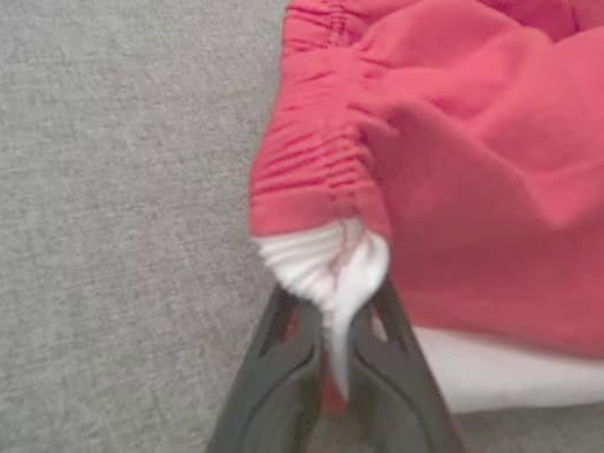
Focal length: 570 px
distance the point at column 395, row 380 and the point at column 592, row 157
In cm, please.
6.1 centimetres.

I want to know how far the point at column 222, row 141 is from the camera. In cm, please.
15.2 centimetres.

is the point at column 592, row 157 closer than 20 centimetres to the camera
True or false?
True.

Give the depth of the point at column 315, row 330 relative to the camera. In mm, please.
84 millimetres.

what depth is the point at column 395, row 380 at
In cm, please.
7.5 centimetres.

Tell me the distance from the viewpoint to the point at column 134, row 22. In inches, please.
6.9 inches.

